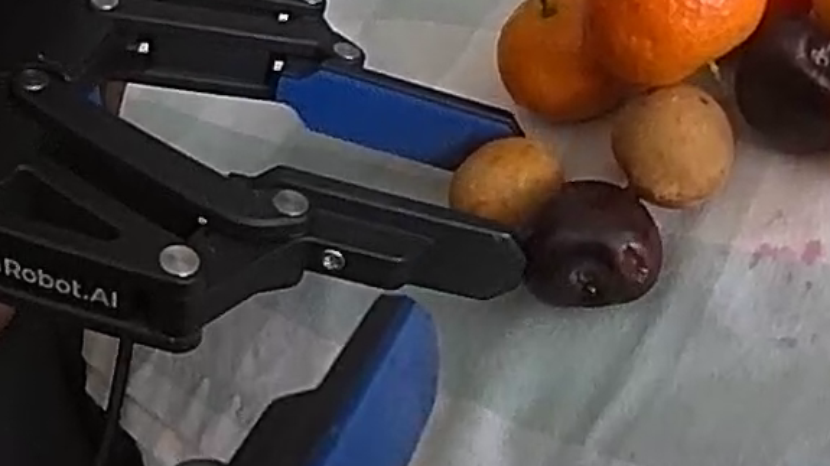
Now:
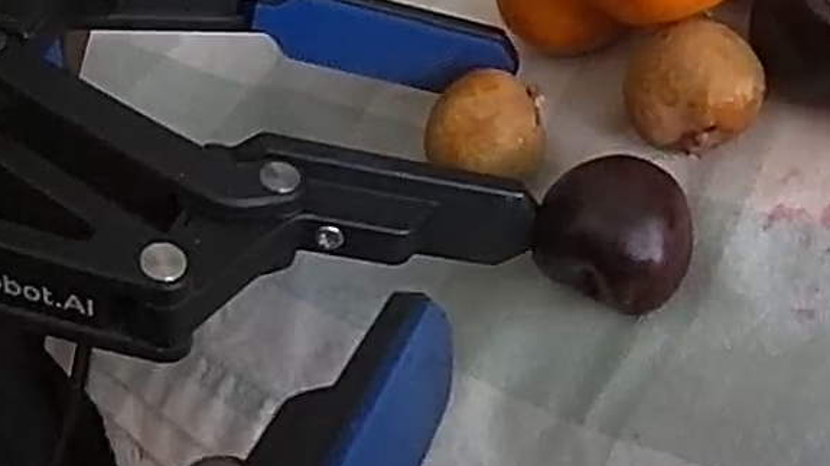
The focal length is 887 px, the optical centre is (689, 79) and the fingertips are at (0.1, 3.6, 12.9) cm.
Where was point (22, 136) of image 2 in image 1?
[61, 158]
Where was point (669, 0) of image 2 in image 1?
[662, 62]
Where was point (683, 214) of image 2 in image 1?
[657, 234]
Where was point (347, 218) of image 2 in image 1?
[349, 244]
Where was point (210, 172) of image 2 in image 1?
[229, 197]
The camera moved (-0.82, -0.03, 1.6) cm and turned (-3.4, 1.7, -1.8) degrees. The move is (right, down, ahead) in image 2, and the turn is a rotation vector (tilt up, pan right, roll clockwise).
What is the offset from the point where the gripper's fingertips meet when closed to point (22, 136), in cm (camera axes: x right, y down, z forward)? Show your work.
In image 1: (61, 158)
Lens distortion: too large to triangulate
Depth by eye ≈ 11.8 cm
Right of the camera ≈ -11.3 cm
Down from the camera ≈ 1.0 cm
From the fingertips = (right, down, depth) - fingertips = (-11.3, 1.0, 11.8) - (0.1, 3.6, 12.9) = (-11.4, -2.6, -1.1) cm
Between the fingers? no
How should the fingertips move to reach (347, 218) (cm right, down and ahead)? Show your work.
In image 1: (349, 244)
Lens distortion: too large to triangulate
Depth by eye ≈ 14.0 cm
Right of the camera ≈ -5.8 cm
Down from the camera ≈ 2.3 cm
From the fingertips = (right, down, depth) - fingertips = (-5.8, 2.3, 14.0) - (0.1, 3.6, 12.9) = (-5.9, -1.3, 1.1) cm
Between the fingers? no
